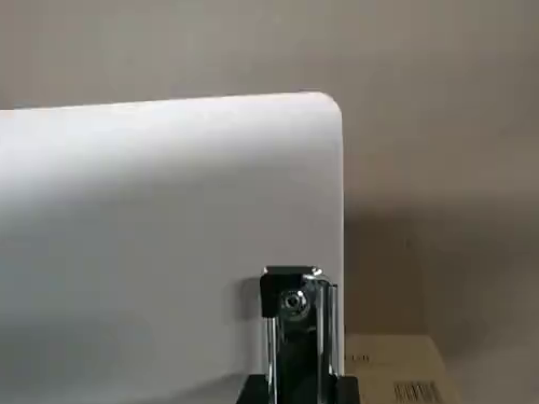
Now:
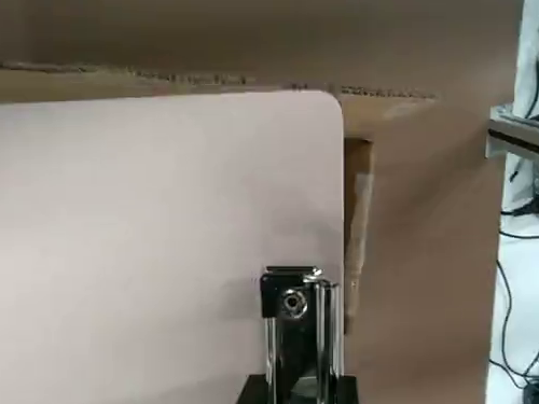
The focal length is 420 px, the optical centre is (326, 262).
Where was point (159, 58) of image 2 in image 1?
hidden
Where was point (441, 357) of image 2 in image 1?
out of view
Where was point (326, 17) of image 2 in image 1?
[432, 274]
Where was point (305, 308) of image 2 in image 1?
moved
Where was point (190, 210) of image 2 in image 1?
out of view
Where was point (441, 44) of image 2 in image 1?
[535, 285]
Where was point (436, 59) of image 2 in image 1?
[531, 296]
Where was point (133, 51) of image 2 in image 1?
hidden
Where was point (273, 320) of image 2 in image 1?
moved
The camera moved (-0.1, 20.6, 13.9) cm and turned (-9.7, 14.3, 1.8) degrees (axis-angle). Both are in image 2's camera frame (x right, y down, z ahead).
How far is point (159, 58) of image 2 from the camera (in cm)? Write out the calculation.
Match in image 1: hidden, so can't triangulate
Depth ≈ 48.2 cm
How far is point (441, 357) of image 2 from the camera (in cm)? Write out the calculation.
Match in image 1: out of view, so can't triangulate
Depth ≈ 83.1 cm
